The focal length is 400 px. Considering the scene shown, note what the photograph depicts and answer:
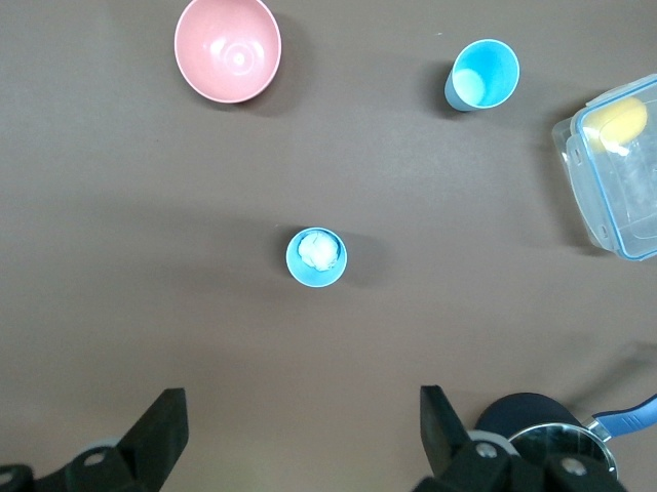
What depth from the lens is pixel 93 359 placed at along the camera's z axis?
63.2 centimetres

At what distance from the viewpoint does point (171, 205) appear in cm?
58.3

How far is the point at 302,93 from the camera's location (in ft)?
1.795

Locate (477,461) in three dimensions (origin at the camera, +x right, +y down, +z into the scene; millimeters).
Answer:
(37, 54, 99)

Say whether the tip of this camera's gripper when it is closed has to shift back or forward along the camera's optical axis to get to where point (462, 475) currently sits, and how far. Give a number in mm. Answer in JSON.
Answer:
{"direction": "back", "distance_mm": 70}

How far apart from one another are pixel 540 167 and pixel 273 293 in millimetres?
421

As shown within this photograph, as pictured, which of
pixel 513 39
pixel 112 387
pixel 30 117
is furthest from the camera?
pixel 112 387

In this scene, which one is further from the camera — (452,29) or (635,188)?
(452,29)

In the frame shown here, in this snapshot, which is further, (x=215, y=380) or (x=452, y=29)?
(x=215, y=380)

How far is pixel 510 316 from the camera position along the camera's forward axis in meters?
0.586

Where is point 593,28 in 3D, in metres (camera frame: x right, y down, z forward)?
(0.344, -0.288, 0.515)

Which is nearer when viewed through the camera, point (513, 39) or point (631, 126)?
point (631, 126)

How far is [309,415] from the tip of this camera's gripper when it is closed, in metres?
0.510

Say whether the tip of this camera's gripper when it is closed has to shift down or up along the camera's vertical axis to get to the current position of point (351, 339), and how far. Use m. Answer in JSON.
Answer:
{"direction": "down", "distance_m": 0.081}

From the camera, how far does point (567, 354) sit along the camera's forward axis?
592 mm

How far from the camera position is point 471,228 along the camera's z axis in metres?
0.567

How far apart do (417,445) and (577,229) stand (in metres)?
0.409

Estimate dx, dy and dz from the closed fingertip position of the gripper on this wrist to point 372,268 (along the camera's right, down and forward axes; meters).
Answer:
(0.071, -0.030, 0.421)

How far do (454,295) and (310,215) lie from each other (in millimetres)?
242

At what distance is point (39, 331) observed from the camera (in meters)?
0.628

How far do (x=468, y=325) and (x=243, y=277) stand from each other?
0.344m

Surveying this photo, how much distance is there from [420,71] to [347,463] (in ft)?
1.993

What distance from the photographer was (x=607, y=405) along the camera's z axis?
0.602 m

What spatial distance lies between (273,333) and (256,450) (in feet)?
0.675

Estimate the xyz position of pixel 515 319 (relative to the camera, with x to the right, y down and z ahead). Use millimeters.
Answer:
(274, 106, 586)

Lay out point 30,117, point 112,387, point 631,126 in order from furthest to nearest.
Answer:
point 112,387 → point 30,117 → point 631,126

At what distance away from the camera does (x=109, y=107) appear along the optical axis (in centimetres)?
56.3
